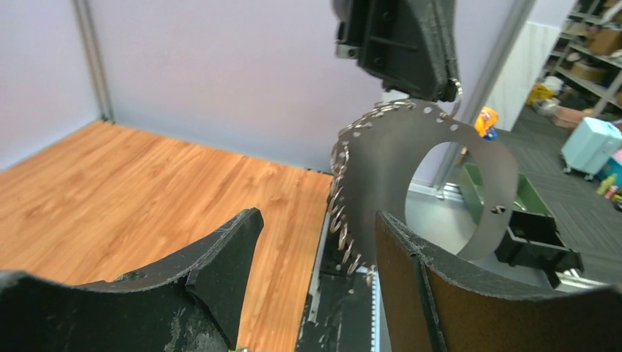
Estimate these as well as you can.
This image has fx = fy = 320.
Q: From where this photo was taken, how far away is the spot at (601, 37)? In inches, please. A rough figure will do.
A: The spot at (601, 37) sits about 165in away.
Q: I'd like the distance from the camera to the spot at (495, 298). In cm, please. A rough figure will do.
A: Maybe 5cm.
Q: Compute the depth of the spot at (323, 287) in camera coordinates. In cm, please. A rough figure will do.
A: The spot at (323, 287) sits about 58cm away.
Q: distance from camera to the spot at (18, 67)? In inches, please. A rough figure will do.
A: Somewhere near 27in.
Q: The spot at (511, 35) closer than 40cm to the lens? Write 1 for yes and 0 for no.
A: 0
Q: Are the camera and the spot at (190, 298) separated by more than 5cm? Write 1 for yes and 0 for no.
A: 1
